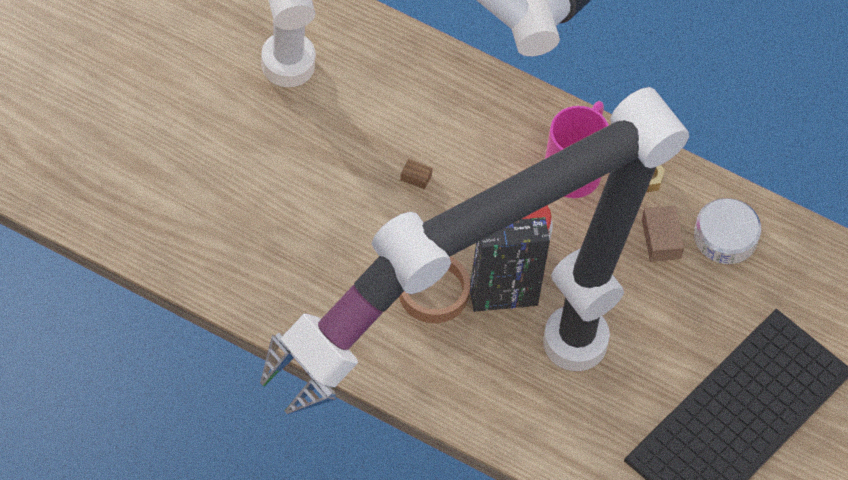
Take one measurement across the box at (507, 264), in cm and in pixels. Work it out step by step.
Physical span ≈ 9.4 cm
Edges: (472, 267), (545, 261)
Span in the image = √((545 - 472)² + (267 - 261)²) = 73 px
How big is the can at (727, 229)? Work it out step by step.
Physical span ≈ 9.0 cm
Edges: (718, 262), (736, 199)
Span in the image = √((736 - 718)² + (262 - 199)²) = 66 px
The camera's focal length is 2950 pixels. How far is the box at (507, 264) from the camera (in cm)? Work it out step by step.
Depth = focal length × physical span / span in the image = 2950 × 9.4 / 73 = 379.9 cm
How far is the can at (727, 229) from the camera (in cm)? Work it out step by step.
Depth = focal length × physical span / span in the image = 2950 × 9.0 / 66 = 402.3 cm
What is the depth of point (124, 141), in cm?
391.7
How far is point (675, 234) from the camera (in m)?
3.856
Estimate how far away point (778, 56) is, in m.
5.186
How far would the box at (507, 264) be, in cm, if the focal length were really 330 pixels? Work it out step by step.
Depth = focal length × physical span / span in the image = 330 × 9.4 / 73 = 42.5 cm
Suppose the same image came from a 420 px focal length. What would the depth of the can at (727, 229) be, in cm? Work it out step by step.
Depth = focal length × physical span / span in the image = 420 × 9.0 / 66 = 57.3 cm
